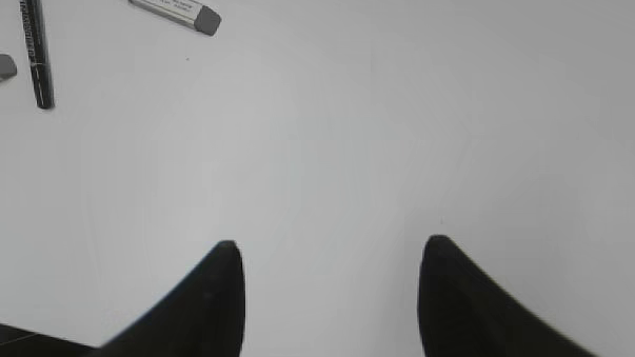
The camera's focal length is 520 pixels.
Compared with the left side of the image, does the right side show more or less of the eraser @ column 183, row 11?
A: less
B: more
A
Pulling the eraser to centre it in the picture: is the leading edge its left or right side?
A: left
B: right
B
